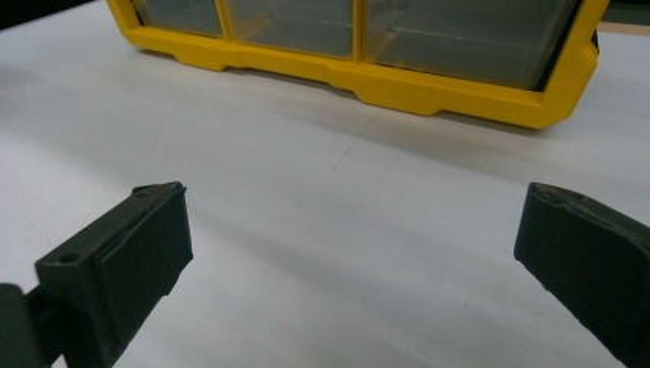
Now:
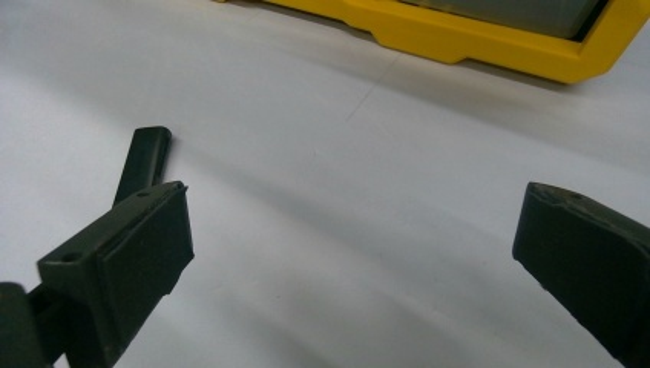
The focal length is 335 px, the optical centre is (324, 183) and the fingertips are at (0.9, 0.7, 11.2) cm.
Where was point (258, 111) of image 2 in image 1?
[248, 166]
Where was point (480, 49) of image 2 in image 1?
[454, 102]
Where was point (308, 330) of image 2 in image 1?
out of view
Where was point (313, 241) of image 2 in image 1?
[298, 288]
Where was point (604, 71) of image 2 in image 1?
[567, 116]
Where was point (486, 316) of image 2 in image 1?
[473, 358]
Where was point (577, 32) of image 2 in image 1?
[537, 84]
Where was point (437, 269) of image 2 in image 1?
[422, 311]
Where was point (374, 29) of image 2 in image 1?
[356, 89]
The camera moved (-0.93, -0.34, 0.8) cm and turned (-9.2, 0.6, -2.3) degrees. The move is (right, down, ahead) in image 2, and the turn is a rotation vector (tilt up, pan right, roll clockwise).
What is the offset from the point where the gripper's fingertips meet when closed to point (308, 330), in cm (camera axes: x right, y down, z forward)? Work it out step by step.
Match in image 1: out of view, so can't triangulate
Depth by eye: about 12.0 cm
Right of the camera = (x - centre x) * depth / focal length = (308 - 324) * 12.0 / 335 = -0.6 cm
Down from the camera = (y - centre y) * depth / focal length = (330 - 183) * 12.0 / 335 = 5.3 cm
Offset = (right, down, depth) - fingertips = (-0.6, 5.3, 12.0) - (0.9, 0.7, 11.2) = (-1.5, 4.6, 0.8) cm
Would the fingertips close on that exact spot? no
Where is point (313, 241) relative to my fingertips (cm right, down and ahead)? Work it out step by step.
Match in image 1: (298, 288)
Lens distortion: small
Without the rotation = (298, 288) rotated by (9.2, -0.6, 2.3) degrees = (292, 230)
Disparity in x = 292 - 313 = -21 px
Pixels from centre = 292 - 324 = -32 px
Depth = (focal length * move right - pixels from centre * move ahead) / disparity = (335 * (-0.93) - (-32) * 0.8) / (-21) = (-311.55 - (-25.6)) / (-21) = -285.95 / (-21) = 13.6 cm
Right of the camera = (x - centre x) * depth / focal length = (313 - 324) * 13.6 / 335 = -0.4 cm
Down from the camera = (y - centre y) * depth / focal length = (241 - 183) * 13.6 / 335 = 2.4 cm
Offset = (right, down, depth) - fingertips = (-0.4, 2.4, 13.6) - (0.9, 0.7, 11.2) = (-1.3, 1.7, 2.4) cm
Would the fingertips close on that exact spot? no
